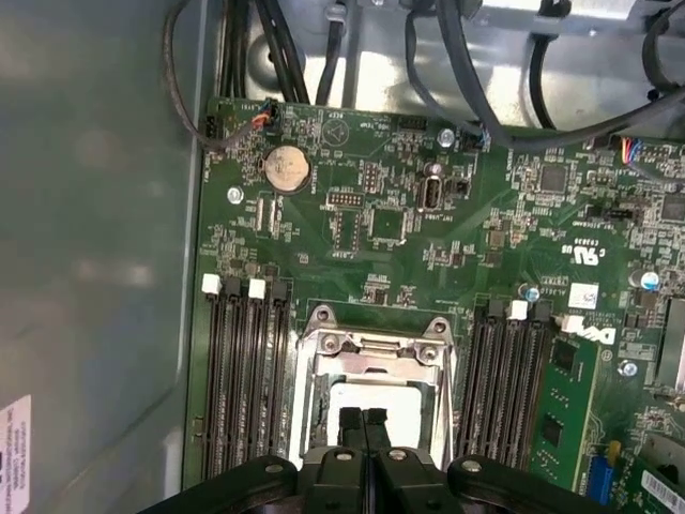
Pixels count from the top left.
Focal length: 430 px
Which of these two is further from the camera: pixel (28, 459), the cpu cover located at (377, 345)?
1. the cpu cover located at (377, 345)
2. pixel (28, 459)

1.

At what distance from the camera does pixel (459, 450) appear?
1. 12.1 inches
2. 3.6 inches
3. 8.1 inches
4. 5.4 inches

3.

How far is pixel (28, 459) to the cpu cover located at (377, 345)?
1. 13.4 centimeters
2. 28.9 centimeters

1.

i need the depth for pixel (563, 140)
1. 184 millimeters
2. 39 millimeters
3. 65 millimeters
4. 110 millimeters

1.

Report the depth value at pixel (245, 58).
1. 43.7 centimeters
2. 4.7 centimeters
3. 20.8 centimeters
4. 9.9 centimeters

3.

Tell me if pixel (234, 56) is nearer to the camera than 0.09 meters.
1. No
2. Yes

1.

